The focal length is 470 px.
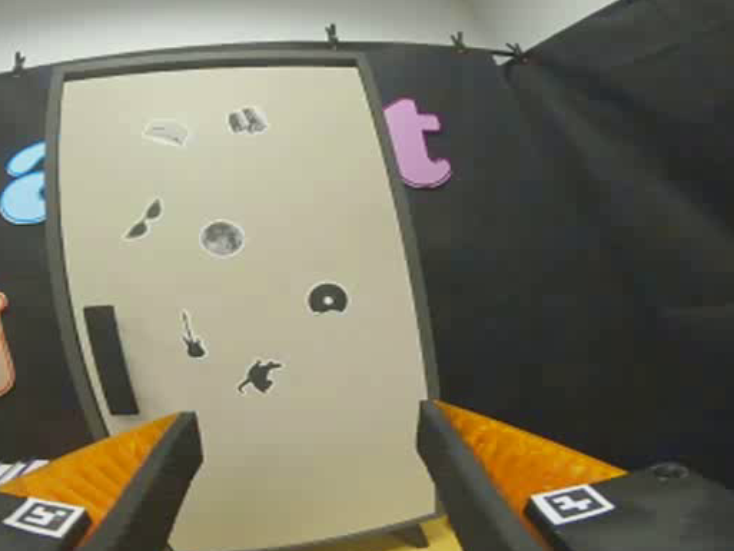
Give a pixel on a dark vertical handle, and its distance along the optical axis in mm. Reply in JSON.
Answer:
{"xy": [112, 359], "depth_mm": 379}

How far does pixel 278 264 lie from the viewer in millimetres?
467

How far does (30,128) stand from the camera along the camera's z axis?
2.798ft

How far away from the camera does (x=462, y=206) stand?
3.731 feet

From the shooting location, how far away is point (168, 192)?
430 mm

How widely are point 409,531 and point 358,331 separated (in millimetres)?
469

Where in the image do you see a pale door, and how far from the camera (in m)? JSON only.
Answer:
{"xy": [252, 295], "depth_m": 0.457}

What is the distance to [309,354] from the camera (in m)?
0.477

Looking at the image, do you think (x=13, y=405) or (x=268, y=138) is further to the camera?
(x=13, y=405)

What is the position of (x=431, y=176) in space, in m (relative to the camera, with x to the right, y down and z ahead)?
(0.162, -0.274, 1.120)

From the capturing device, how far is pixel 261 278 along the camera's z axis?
1.511 feet

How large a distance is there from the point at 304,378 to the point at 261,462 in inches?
4.68

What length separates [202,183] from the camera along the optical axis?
443mm

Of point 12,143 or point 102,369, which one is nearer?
point 102,369

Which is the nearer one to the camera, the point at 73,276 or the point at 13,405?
the point at 73,276

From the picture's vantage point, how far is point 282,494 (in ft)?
1.540

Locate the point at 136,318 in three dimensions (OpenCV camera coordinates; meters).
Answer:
(-0.221, 0.050, 0.412)

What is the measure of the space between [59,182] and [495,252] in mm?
978
